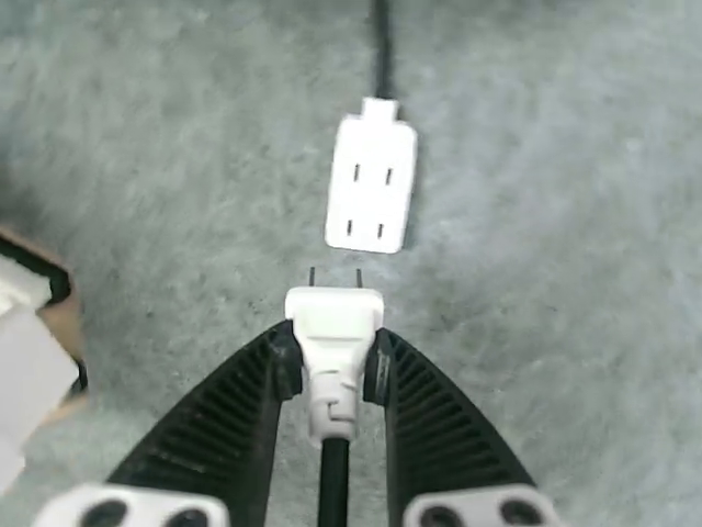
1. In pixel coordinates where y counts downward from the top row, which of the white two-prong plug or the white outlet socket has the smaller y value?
the white outlet socket
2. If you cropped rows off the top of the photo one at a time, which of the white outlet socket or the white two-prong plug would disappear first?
the white outlet socket
